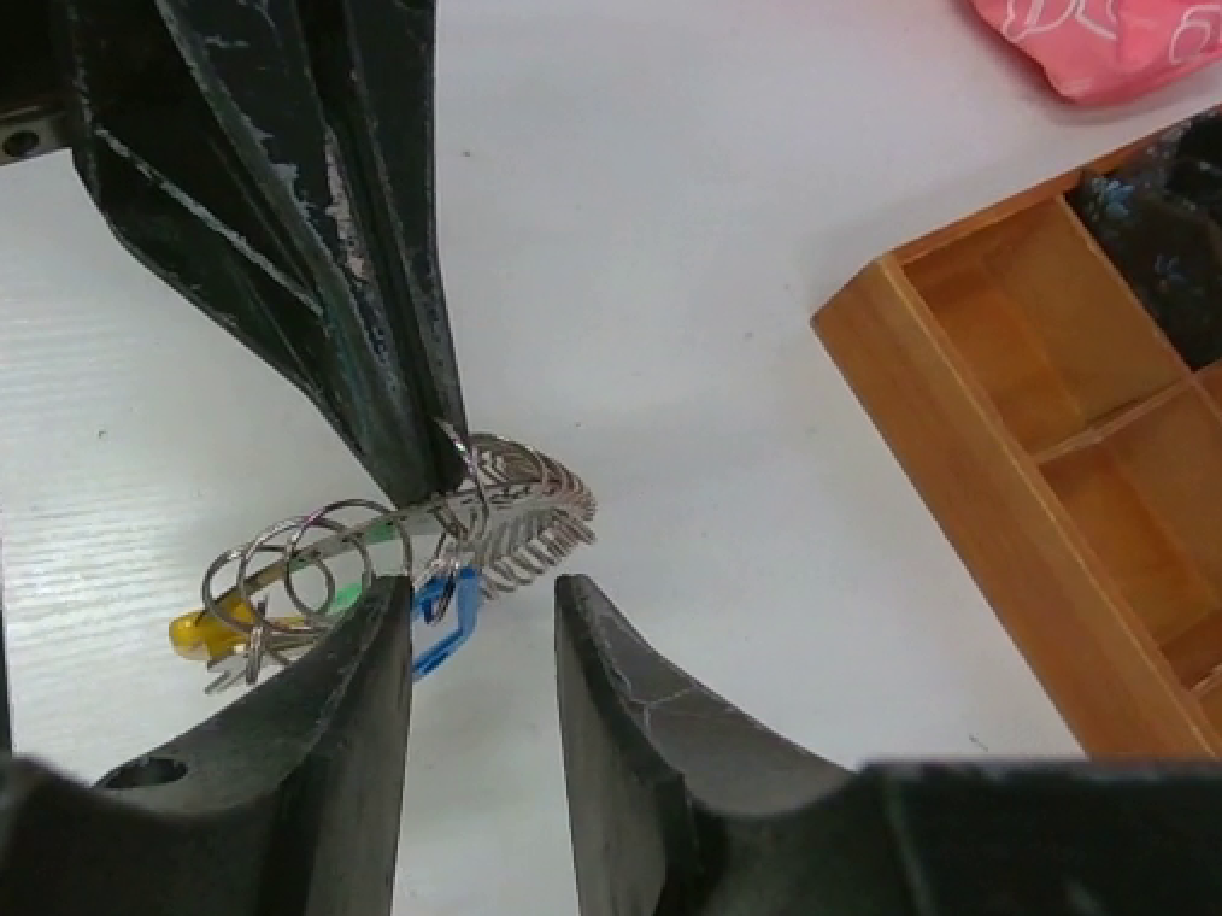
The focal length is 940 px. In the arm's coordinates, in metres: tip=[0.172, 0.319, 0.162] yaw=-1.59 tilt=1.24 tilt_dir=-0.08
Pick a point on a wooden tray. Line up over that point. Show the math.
Wooden tray: pixel (1093, 476)
Where the gripper would land: (393, 702)
Gap right in the picture ≈ 0.268 m
Gap up in the picture ≈ 0.092 m
Picture right, in the arm's axes = (cos(yaw), sin(yaw)) = (cos(-1.59), sin(-1.59)) = (-0.019, -1.000)
Picture up, in the arm's axes = (-sin(yaw), cos(yaw)) = (1.000, -0.019)
Move = gap right × picture right + gap up × picture up = 0.268 × (-0.019, -1.000) + 0.092 × (1.000, -0.019) = (0.087, -0.270) m
Goal = tip + move = (0.172, 0.319) + (0.087, -0.270) = (0.259, 0.049) m
Length of the move = √(0.087² + (-0.270)²) = 0.284 m
Lined up before moving (within 0.02 m)? 0.284 ≥ 0.02, so no
